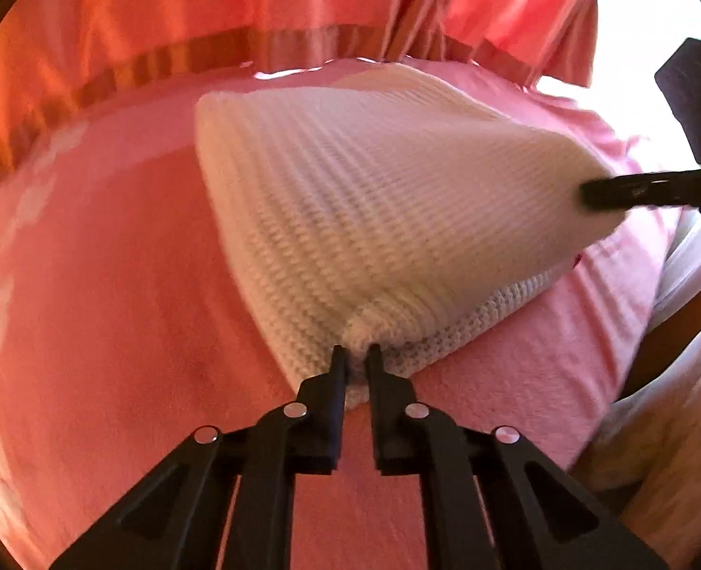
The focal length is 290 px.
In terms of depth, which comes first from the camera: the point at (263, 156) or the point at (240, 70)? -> The point at (263, 156)
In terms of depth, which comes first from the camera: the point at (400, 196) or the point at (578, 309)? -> The point at (400, 196)
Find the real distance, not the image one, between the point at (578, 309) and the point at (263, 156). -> 0.262 m
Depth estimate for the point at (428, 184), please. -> 0.132 m
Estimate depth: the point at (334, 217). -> 0.120 m
